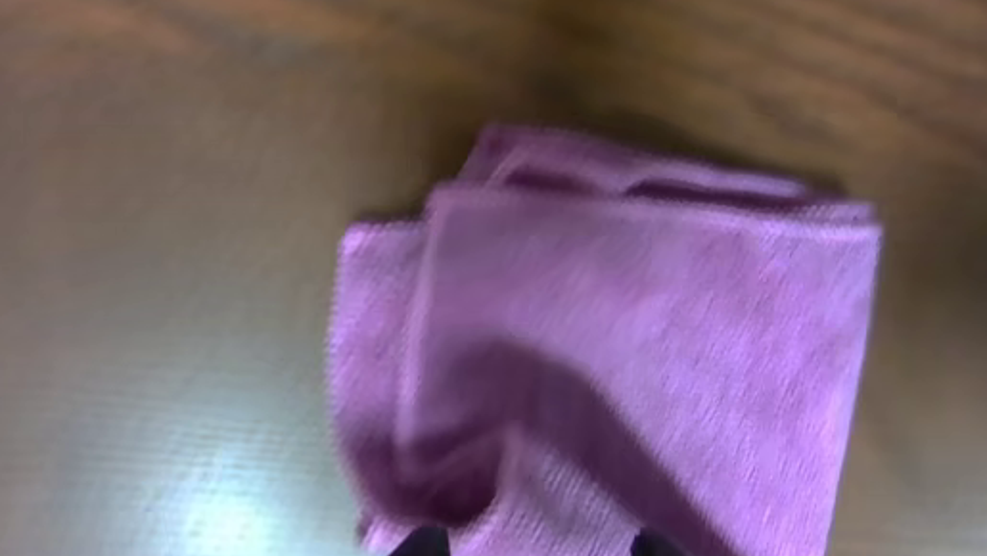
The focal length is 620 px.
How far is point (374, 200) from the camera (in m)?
0.182
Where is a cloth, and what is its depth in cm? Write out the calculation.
Pixel: (644, 355)
Edge pixels: (330, 328), (850, 427)
Size in pixels = sqrt((850 - 330)**2 + (427 - 328)**2) = 529 px
Real size ~ 17.6 cm
Distance from the camera = focal length * real size / size in pixels = 620 * 17.6 / 529 = 20.6 cm
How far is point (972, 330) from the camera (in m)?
0.238
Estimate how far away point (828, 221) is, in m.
0.205
